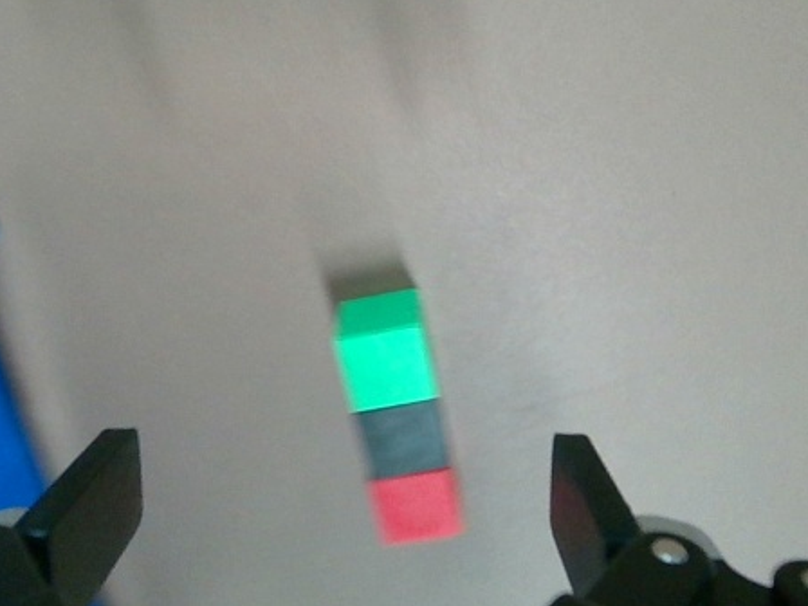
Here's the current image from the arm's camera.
Is the green block at pixel column 379, row 336 more than 0.05 m in width? Return a boolean.
Answer: false
Could you work out the distance between the green block at pixel column 379, row 336 and the red block at pixel column 415, row 507?
Answer: ~0.085 m
How broad is the red block at pixel column 415, row 507?
Answer: ~0.035 m
Say the depth of the green block at pixel column 379, row 336.
Answer: ~0.269 m
